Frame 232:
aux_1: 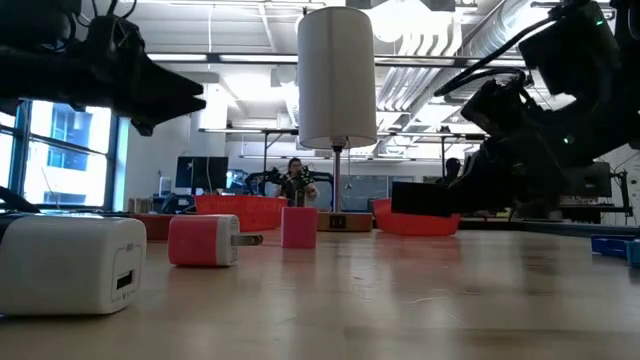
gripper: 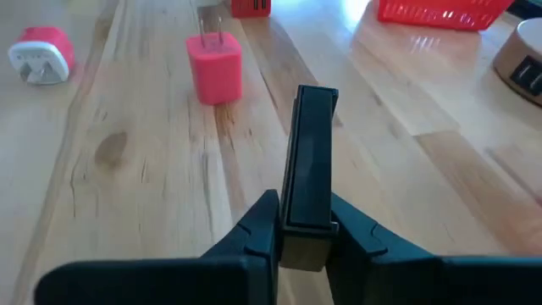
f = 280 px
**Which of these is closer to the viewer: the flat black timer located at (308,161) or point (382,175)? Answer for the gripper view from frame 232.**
the flat black timer located at (308,161)

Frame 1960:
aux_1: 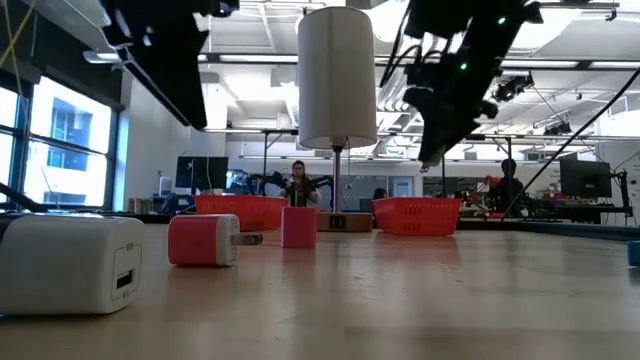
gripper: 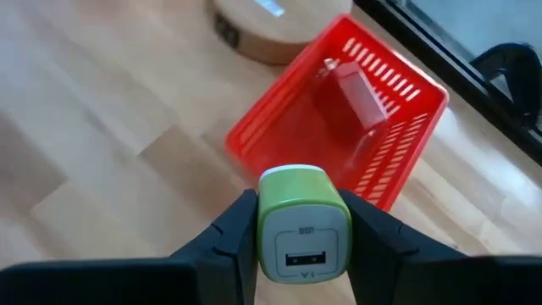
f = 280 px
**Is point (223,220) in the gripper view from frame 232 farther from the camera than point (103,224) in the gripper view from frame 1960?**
no

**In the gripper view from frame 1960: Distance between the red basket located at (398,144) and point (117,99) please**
9.2 in

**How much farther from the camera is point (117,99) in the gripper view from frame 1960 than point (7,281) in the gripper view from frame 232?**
4.1 in

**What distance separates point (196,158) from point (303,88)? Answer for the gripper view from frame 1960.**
4.4 in

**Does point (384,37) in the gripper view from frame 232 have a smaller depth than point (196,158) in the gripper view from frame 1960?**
no

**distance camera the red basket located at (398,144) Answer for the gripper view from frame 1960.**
8.9 in

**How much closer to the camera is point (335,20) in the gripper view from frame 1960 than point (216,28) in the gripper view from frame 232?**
2.8 in

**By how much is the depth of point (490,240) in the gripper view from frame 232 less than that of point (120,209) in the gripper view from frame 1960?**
2.2 in

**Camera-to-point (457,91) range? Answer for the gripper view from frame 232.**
9.2 in

